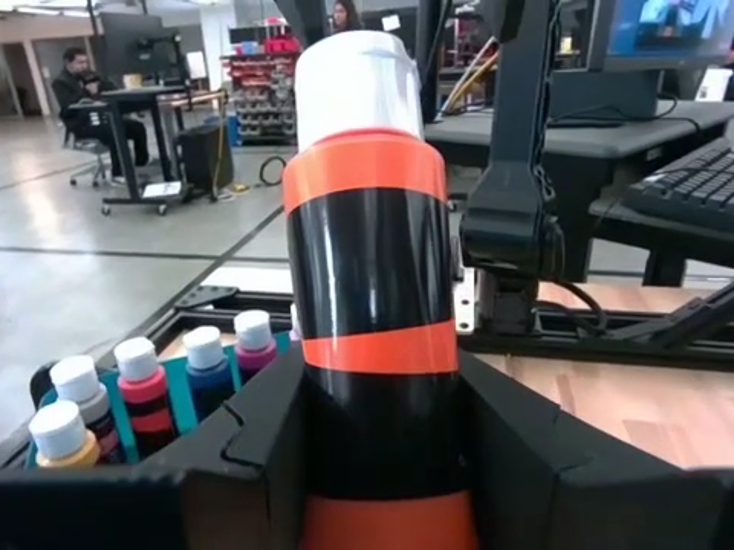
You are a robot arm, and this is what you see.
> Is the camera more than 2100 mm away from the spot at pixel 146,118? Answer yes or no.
Yes.
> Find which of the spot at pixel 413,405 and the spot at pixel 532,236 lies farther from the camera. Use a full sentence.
Depth comparison of the spot at pixel 413,405 and the spot at pixel 532,236: the farther is the spot at pixel 532,236.
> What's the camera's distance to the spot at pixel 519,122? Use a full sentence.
The distance from the camera to the spot at pixel 519,122 is 433 mm.
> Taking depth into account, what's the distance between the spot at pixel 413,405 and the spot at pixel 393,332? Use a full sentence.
As the crow flies, the spot at pixel 413,405 to the spot at pixel 393,332 is 13 mm.
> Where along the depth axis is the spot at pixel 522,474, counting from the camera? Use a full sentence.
Seen from the camera, the spot at pixel 522,474 lies at a depth of 69 mm.
